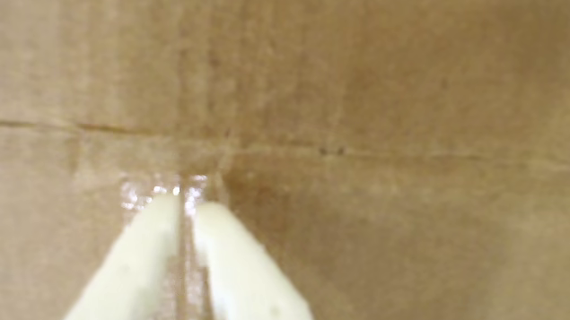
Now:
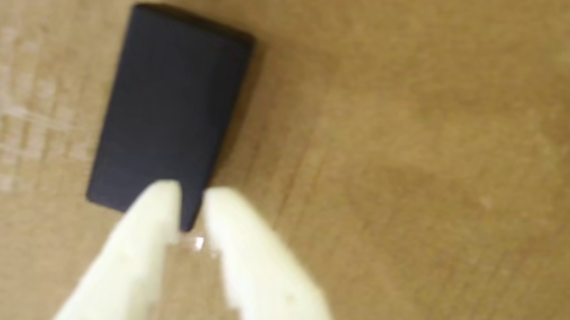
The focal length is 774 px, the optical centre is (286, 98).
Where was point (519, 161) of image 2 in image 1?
out of view
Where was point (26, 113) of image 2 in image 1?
out of view
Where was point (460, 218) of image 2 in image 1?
out of view
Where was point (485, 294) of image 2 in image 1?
out of view
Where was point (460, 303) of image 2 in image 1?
out of view
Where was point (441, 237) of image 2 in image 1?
out of view
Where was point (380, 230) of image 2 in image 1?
out of view
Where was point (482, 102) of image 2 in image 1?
out of view
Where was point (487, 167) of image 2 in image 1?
out of view
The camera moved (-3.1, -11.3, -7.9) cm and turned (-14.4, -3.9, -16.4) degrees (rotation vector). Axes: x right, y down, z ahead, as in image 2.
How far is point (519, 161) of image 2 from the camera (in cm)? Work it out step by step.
Same point in image 1: out of view, so can't triangulate
Estimated depth ≈ 15.1 cm
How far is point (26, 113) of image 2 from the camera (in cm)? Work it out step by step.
Same point in image 1: out of view, so can't triangulate
Estimated depth ≈ 15.3 cm
